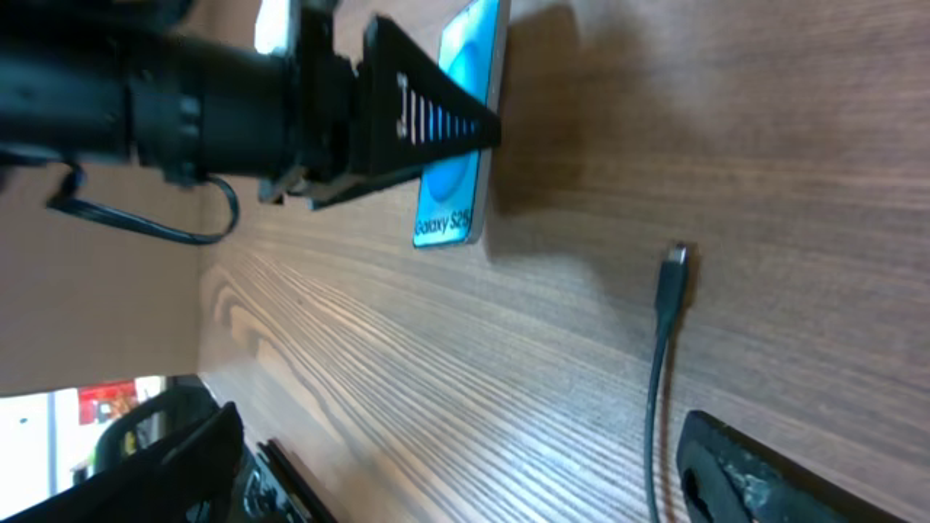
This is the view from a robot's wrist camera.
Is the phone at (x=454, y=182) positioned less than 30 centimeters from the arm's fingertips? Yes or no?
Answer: Yes.
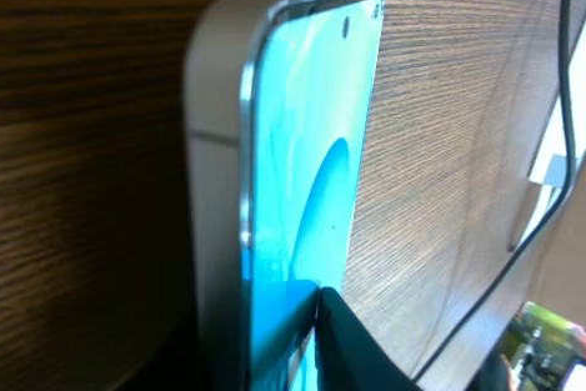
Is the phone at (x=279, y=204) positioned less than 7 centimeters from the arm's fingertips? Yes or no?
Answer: Yes.
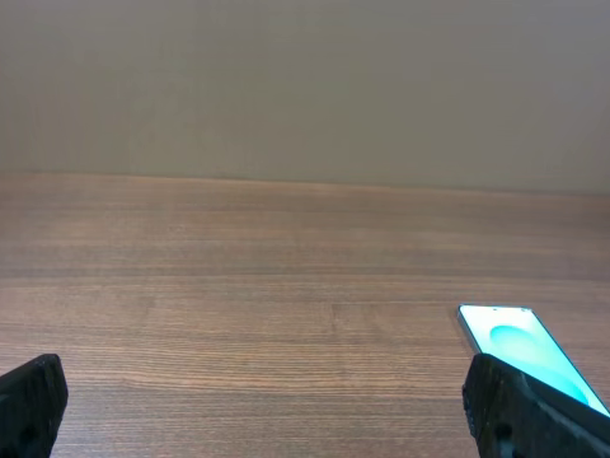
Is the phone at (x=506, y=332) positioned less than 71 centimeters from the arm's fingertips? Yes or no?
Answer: Yes.
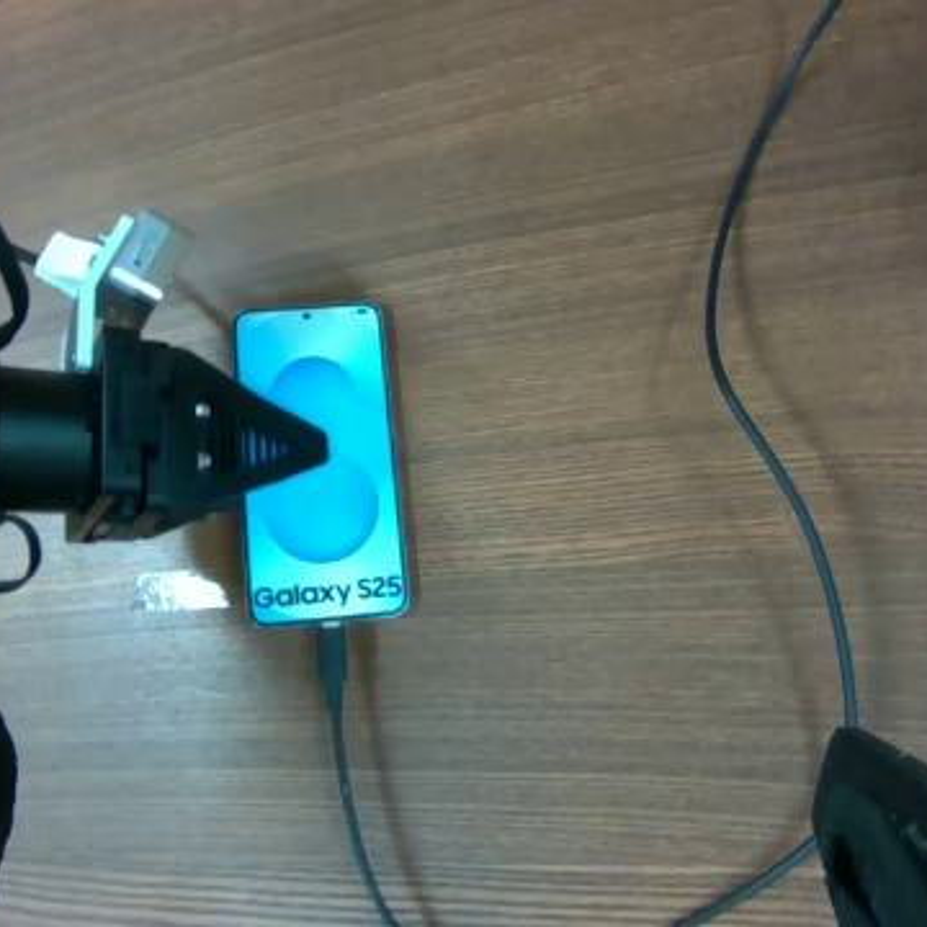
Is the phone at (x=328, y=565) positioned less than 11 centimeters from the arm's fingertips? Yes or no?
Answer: No.
